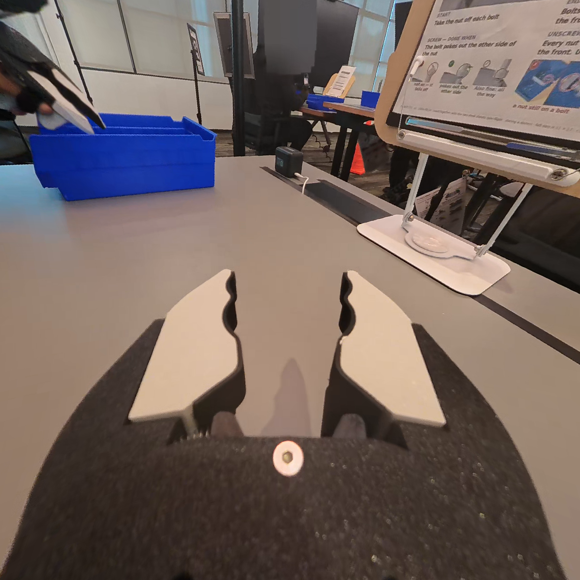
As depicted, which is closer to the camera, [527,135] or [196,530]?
[196,530]

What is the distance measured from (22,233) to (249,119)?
8.173 feet

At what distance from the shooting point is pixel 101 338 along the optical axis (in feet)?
0.748

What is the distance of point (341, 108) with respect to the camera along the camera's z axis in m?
1.864

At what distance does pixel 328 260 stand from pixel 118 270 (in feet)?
0.923

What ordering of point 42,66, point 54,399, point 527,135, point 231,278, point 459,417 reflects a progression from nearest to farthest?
point 459,417, point 231,278, point 54,399, point 527,135, point 42,66

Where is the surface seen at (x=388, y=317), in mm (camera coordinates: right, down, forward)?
(38, 10, 93)

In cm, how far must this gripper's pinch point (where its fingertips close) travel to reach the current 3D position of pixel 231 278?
3.8

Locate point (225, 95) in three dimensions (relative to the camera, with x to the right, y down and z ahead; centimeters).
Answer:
(-119.0, -357.4, 446.8)

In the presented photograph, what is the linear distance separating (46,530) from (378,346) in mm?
85

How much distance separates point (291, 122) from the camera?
2330 millimetres

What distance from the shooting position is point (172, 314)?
3.61 inches

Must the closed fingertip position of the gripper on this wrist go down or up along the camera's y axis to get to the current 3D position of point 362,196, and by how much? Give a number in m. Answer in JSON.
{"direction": "up", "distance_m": 0.224}

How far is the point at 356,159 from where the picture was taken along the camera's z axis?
3.572 m

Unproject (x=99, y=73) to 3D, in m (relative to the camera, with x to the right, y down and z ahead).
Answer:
(-2.727, -3.099, 3.479)

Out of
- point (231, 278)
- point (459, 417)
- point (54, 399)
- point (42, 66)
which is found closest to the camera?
point (459, 417)

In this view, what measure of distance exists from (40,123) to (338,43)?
196.05 inches

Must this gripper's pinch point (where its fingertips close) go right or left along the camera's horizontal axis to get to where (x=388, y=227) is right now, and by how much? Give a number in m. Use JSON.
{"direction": "right", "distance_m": 0.191}

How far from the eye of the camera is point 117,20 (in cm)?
334.1

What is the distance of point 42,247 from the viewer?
0.318 metres

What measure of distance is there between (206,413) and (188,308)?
0.044 m

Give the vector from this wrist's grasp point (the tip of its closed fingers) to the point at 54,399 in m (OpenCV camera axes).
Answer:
(-0.179, 0.092, 0.041)

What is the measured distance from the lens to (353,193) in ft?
2.030

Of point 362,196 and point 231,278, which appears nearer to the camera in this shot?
point 231,278

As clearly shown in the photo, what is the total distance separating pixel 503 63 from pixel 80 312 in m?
0.533

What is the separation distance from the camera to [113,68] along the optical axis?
140.06 inches

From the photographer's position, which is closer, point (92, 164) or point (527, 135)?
point (527, 135)
